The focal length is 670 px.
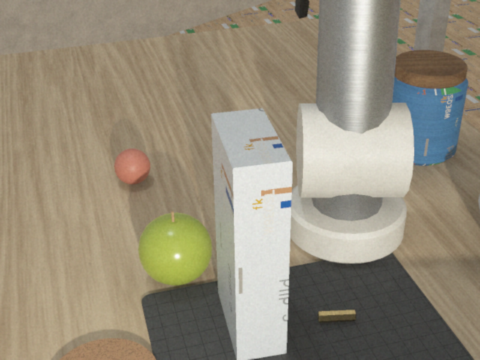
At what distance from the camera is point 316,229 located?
0.62 metres

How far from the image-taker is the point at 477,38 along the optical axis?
3442 millimetres

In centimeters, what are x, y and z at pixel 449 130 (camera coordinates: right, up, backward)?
(23.8, 5.6, -76.3)

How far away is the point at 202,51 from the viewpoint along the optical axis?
3.638 ft

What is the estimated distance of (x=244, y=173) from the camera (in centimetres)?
44.0

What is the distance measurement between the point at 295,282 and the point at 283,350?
0.293 feet

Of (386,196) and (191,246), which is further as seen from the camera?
(386,196)

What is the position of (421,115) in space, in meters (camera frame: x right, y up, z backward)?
(0.203, 0.072, -0.749)

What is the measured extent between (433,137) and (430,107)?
0.04 m

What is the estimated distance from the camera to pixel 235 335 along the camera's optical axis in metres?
0.52

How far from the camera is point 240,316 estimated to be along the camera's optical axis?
50.6 centimetres

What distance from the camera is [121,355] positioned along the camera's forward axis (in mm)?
534

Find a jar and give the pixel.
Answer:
(432, 101)

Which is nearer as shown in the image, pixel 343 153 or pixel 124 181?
pixel 343 153

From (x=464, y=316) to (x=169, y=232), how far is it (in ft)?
0.86

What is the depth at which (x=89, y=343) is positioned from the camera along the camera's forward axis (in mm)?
545

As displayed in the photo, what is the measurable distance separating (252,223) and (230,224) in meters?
0.02

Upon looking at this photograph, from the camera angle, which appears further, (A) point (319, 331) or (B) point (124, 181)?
(B) point (124, 181)
